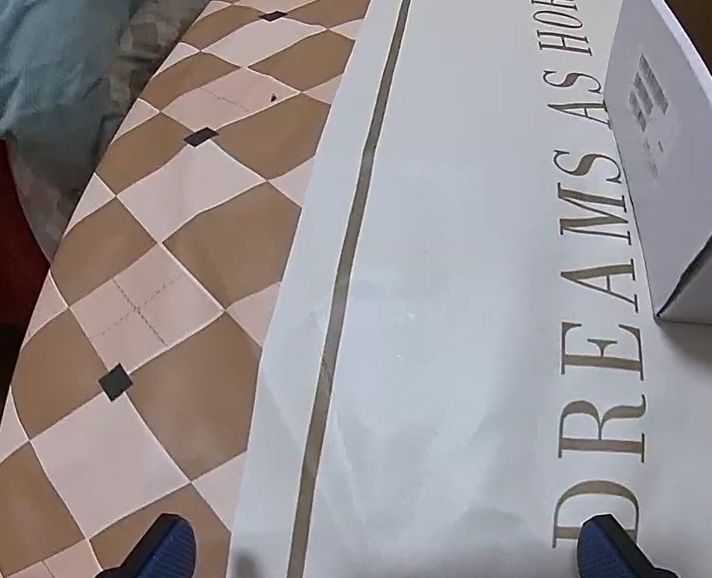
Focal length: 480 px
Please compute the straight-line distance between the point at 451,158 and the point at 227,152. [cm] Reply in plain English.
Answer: Estimated: 10.0 cm.
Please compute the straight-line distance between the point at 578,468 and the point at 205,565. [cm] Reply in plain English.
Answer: Estimated: 11.9 cm.
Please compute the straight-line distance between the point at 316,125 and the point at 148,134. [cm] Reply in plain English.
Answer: Estimated: 9.7 cm.
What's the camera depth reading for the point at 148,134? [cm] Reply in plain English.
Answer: 23.3 cm or so.
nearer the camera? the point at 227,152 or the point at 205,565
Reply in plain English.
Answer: Closer: the point at 205,565
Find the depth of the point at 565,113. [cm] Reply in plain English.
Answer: Somewhere near 19.1 cm.
